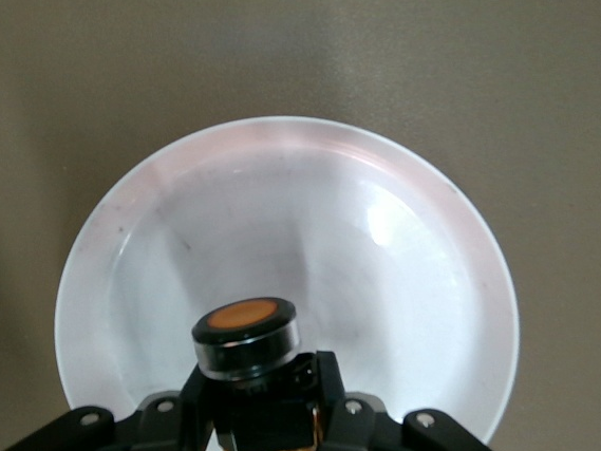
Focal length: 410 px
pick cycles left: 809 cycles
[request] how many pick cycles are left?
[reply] 809 cycles
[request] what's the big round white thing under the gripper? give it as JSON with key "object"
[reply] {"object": "plate or shallow bowl"}
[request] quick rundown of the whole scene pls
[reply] A white, shallow round dish sits on a plain brownish surface. A black gripper at the bottom edge has a round black and silver piece with an orange top at its jaws, over the dish. Light is reflecting off the right side of the dish.
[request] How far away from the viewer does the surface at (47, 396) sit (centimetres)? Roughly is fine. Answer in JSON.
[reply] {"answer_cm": 19}
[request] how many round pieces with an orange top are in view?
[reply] just one
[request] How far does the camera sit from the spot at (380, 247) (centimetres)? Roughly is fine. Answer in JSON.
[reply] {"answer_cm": 17}
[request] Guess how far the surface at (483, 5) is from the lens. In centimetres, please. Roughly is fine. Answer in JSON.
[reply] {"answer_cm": 16}
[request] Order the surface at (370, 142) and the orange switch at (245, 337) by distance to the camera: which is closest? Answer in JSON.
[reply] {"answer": "orange switch at (245, 337)"}
